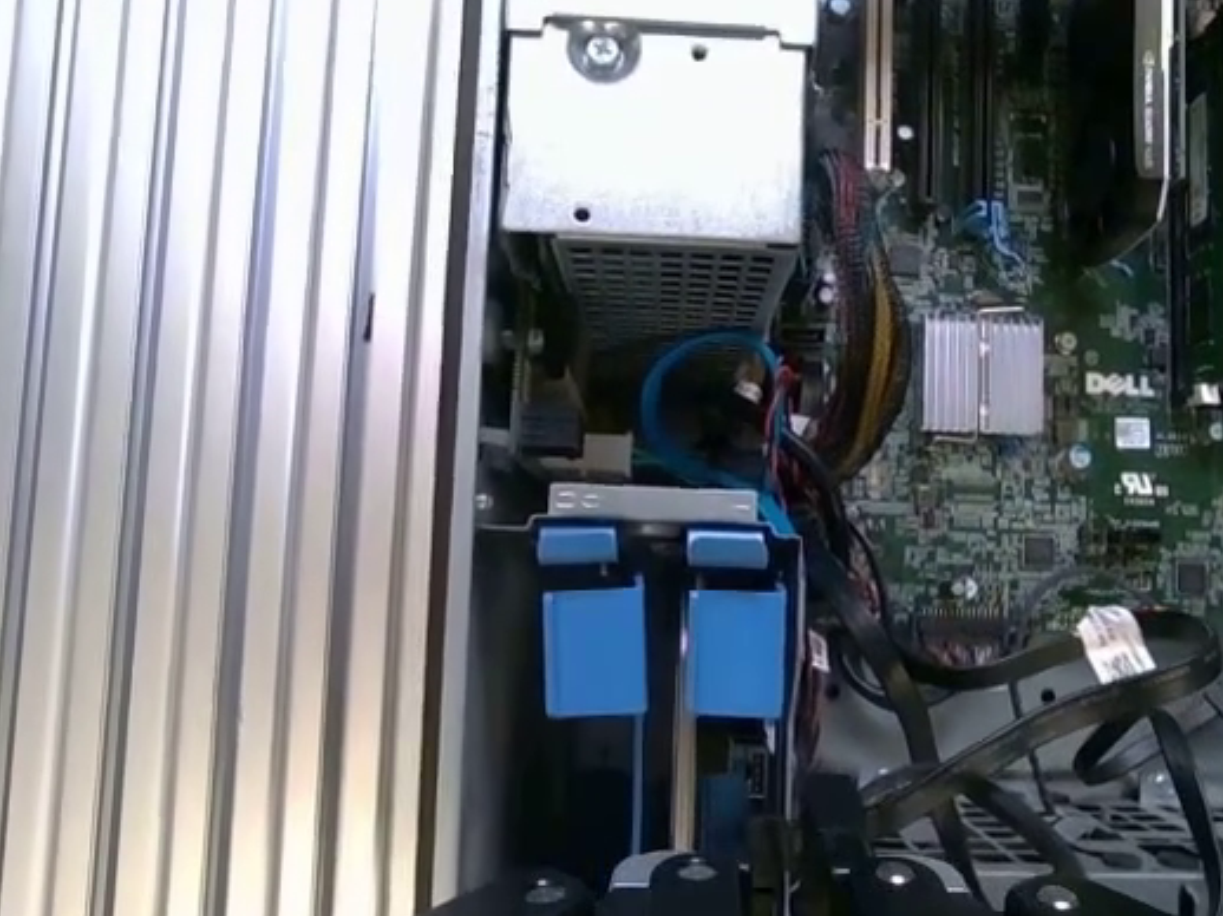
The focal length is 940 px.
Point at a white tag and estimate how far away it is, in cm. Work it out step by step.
Pixel: (1113, 645)
Endpoints: (1084, 656), (1142, 629)
Span in the image = sqrt((1142 - 1084)^2 + (656 - 629)^2) = 64 px
Real span ≈ 1.4 cm
Distance from the camera = focal length * real span / span in the image = 940 * 1.4 / 64 = 20.6 cm
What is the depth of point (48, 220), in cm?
35.0
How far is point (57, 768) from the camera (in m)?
0.336
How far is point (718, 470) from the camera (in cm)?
25.9
